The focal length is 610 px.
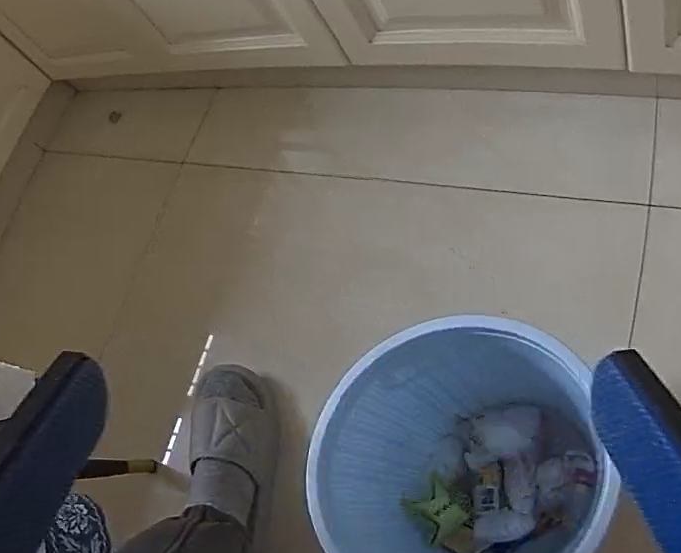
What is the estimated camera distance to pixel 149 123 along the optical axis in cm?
115.4

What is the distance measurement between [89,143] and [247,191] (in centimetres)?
47.1

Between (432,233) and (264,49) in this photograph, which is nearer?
(432,233)

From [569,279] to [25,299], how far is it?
3.262 ft

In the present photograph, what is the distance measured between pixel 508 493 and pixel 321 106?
26.27 inches

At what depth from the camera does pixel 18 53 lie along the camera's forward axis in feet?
3.821

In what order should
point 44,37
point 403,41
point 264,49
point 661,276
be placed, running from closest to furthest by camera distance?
point 661,276 < point 403,41 < point 264,49 < point 44,37

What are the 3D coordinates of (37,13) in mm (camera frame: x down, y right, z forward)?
(-489, -593, 1006)

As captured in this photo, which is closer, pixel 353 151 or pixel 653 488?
pixel 653 488

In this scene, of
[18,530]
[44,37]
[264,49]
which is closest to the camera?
[18,530]

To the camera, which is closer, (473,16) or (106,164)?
(473,16)

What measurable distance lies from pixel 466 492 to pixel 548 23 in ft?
1.813

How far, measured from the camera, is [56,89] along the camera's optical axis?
1275 millimetres

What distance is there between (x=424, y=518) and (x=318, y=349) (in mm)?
292

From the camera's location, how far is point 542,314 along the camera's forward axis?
2.370 feet

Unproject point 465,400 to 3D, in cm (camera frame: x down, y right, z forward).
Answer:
(13.2, 13.0, 63.1)

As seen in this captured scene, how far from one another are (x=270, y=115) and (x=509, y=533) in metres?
0.758

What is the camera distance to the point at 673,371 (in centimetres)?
62.9

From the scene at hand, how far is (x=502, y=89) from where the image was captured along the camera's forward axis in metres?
0.853

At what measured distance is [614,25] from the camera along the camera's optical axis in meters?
0.624

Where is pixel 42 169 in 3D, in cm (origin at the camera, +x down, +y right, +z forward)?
(-22.3, -67.5, 126.0)

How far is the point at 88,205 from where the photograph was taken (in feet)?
3.742

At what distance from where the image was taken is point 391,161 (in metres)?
0.890
